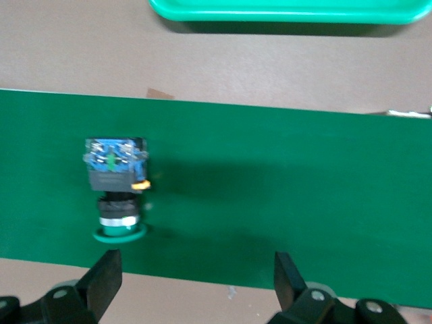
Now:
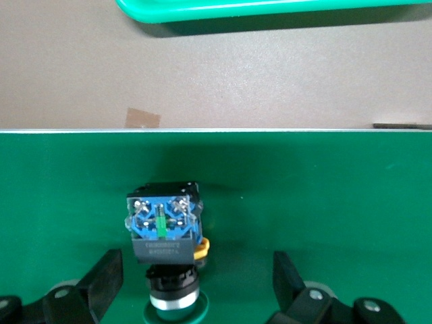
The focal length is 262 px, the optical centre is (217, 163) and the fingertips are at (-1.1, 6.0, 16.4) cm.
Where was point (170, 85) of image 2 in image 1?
[184, 72]
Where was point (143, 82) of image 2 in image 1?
[162, 67]
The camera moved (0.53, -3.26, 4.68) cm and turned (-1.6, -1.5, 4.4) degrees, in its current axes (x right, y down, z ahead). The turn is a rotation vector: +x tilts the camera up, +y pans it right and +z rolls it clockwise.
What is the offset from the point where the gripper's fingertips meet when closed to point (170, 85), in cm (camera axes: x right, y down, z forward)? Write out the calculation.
Match in image 1: (184, 72)
Lens distortion: small
Without the rotation = (184, 72) rotated by (1.6, 1.5, -4.4) degrees = (183, 67)
Shift in y = 67 - 85 = -18 px
Pixels from centre = 67 - 163 = -96 px
Depth = (focal length * move down - pixels from centre * move ahead) / shift = (262 * (-3.26) - (-96) * 4.68) / (-18) = (-854.12 - (-449.28)) / (-18) = -404.84 / (-18) = 22.5 cm
Right of the camera = (x - centre x) * depth / focal length = (170 - 217) * 22.5 / 262 = -4.0 cm
Down from the camera = (y - centre y) * depth / focal length = (85 - 163) * 22.5 / 262 = -6.7 cm
From the fingertips = (right, down, depth) - fingertips = (-4.0, -6.7, 22.5) - (-1.1, 6.0, 16.4) = (-2.9, -12.7, 6.1) cm
Between the fingers? no
